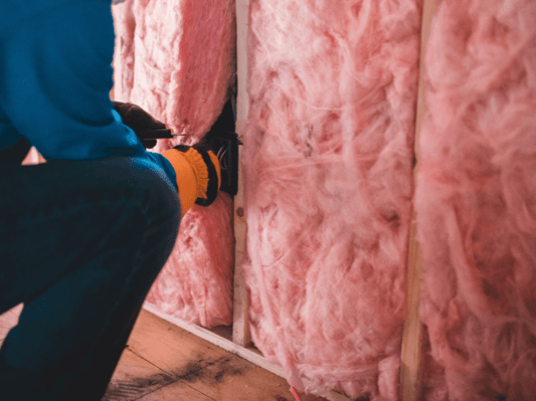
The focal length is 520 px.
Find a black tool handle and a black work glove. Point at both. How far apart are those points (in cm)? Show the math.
Black tool handle: at (156, 134), depth ≈ 105.6 cm
Black work glove: at (138, 121), depth ≈ 105.6 cm
Difference across the image ≈ 4.5 cm
Depth difference = 105.6 − 105.6 = 0.0 cm
Straight-line distance = √(difference across the image² + depth difference²) = √(4.5² + 0.0²) = 4.5 cm
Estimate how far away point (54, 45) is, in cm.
72.0
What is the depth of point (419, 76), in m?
0.867
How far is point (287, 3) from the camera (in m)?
0.986
